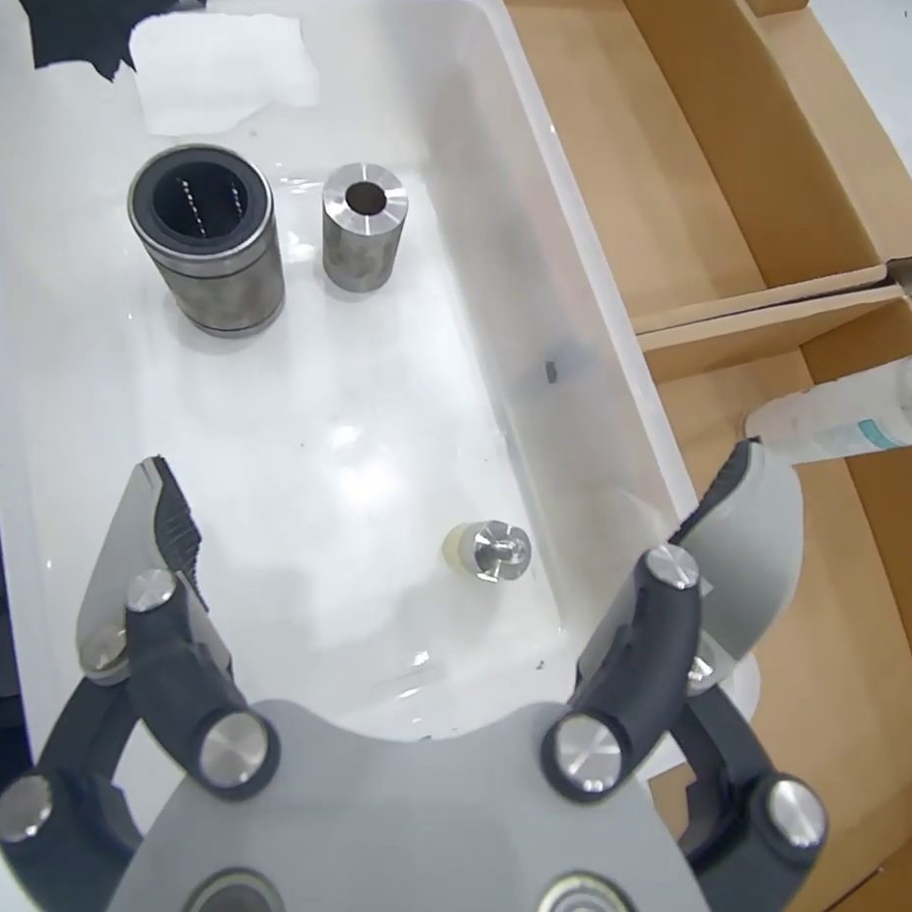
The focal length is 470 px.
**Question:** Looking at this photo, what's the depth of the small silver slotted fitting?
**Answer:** 7.6 inches

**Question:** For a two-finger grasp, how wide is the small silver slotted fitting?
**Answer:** 1.0 inches

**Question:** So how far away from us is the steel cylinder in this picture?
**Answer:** 8.1 inches

